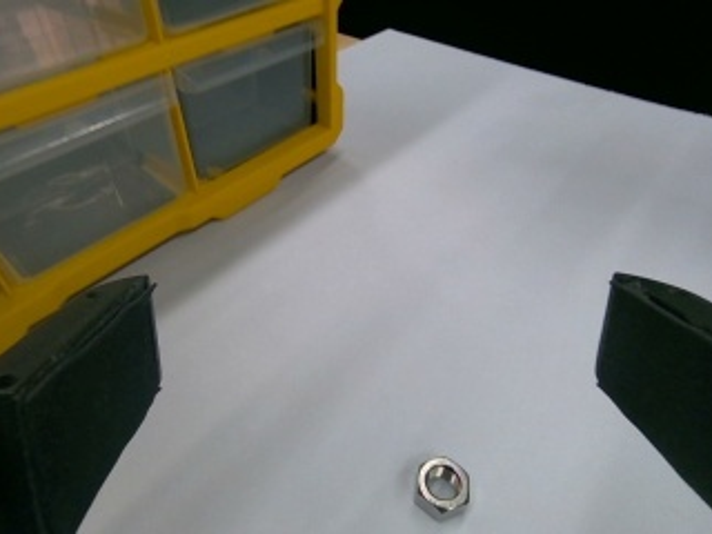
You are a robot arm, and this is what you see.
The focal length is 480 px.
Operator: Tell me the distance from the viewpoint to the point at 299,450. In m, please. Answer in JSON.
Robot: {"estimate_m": 0.217}
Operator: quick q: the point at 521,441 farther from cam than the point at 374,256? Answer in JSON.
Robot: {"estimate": false}
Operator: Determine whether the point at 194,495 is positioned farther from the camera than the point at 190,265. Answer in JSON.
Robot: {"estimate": false}
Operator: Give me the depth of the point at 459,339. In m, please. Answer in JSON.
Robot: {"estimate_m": 0.265}
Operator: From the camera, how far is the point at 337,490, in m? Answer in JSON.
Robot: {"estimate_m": 0.205}
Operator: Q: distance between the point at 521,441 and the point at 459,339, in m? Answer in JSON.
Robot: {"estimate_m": 0.061}
